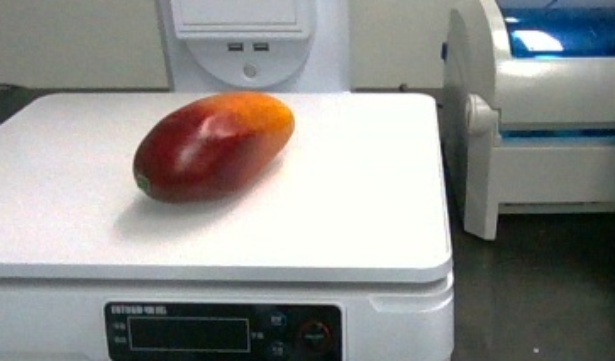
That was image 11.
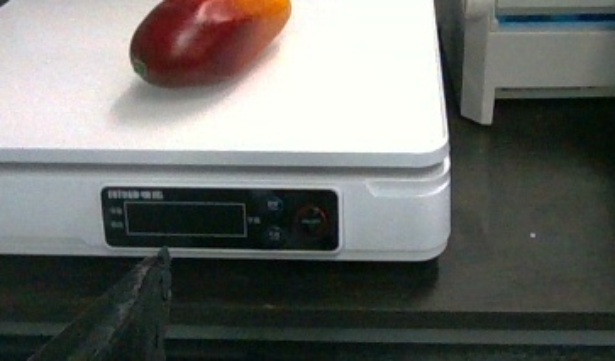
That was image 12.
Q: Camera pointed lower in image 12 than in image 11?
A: yes
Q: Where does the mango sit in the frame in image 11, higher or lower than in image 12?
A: lower
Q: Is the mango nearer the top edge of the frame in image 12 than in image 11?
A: yes
